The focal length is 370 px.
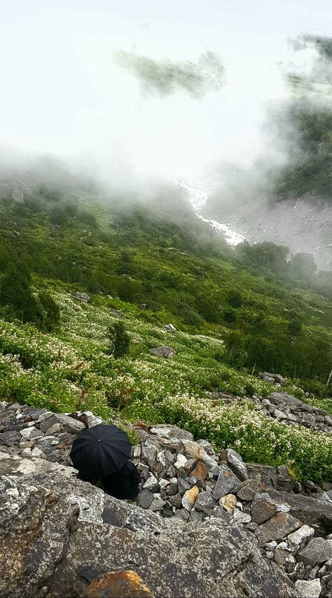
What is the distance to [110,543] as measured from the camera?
204 inches

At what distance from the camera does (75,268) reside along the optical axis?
6694 cm

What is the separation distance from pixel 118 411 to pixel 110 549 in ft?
27.6

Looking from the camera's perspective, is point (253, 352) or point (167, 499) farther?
point (253, 352)

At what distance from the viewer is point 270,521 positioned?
822 cm

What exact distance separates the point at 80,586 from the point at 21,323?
20.0m

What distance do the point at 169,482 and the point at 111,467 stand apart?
2.34 metres

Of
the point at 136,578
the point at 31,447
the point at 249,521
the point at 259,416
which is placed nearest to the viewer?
the point at 136,578

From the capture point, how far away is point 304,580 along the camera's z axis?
662 cm

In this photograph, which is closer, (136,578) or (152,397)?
(136,578)

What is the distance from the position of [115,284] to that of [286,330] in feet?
100.0

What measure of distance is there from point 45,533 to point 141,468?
194 inches

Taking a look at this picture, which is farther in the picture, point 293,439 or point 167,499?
point 293,439

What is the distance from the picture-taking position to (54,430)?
34.7 ft

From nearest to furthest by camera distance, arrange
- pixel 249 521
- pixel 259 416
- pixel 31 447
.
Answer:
pixel 249 521
pixel 31 447
pixel 259 416

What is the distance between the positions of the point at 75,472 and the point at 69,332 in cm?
1813

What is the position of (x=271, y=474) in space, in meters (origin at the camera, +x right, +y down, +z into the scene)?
(3.46, 5.77, 12.01)

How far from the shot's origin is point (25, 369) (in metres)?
15.2

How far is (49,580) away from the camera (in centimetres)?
455

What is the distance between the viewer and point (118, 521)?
6.13 metres

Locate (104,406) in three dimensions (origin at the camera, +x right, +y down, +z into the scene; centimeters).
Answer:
(-229, 401, 1369)

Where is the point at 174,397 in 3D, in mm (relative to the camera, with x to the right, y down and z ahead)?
(361, 4391, 16375)

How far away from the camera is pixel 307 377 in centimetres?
3544
